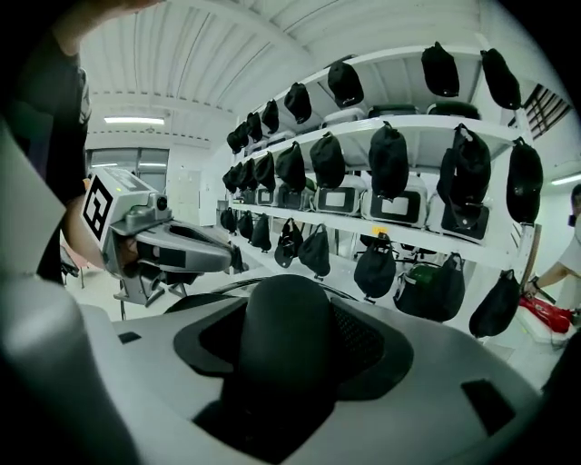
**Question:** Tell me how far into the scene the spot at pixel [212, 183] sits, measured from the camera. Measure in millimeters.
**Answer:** 3706 millimeters.

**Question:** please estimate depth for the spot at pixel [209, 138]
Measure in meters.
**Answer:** 3.079 meters.

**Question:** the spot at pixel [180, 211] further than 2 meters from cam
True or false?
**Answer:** True.

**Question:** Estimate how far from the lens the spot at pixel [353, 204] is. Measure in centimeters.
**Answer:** 71.0 centimeters.

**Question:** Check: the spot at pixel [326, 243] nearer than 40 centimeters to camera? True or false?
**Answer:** False.

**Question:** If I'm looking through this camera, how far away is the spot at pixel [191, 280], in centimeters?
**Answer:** 15.8 centimeters.

